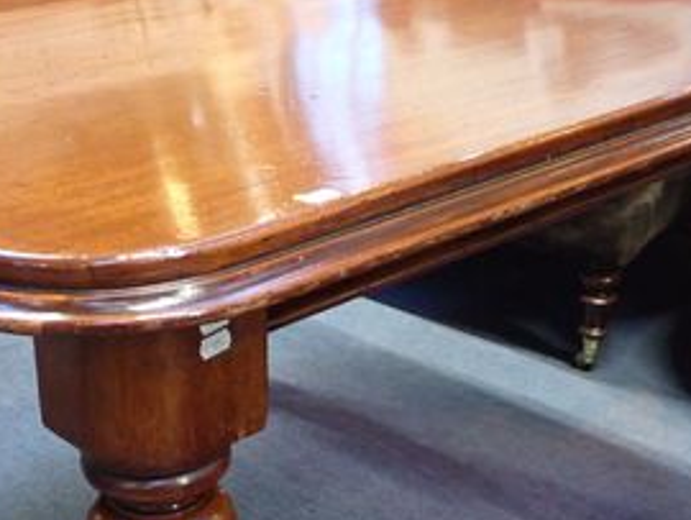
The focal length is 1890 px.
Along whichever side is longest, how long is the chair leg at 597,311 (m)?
approx. 0.17 m
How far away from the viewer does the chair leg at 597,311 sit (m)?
approx. 3.03 m
